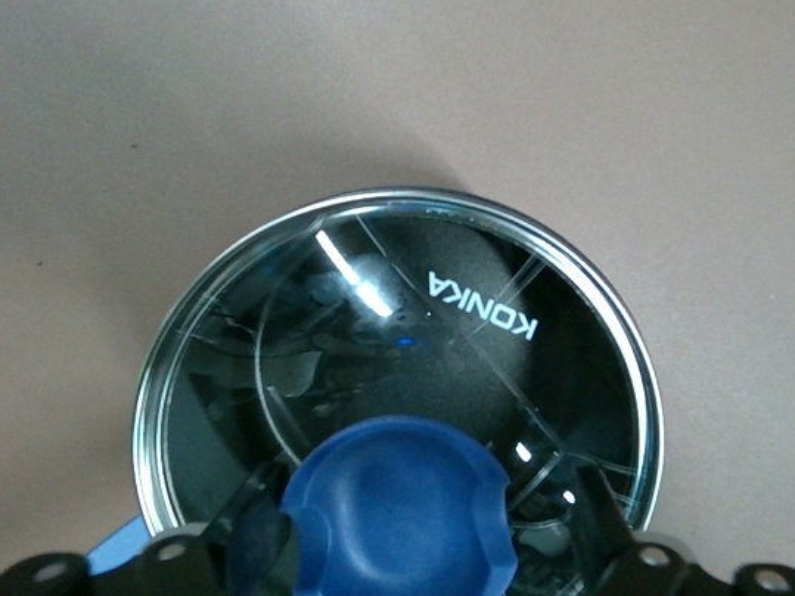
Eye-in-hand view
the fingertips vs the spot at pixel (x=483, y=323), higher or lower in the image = lower
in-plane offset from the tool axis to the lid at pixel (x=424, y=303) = 1 cm left, 5 cm up
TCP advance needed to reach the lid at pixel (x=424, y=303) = 6 cm
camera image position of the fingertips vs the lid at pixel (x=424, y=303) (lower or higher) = lower
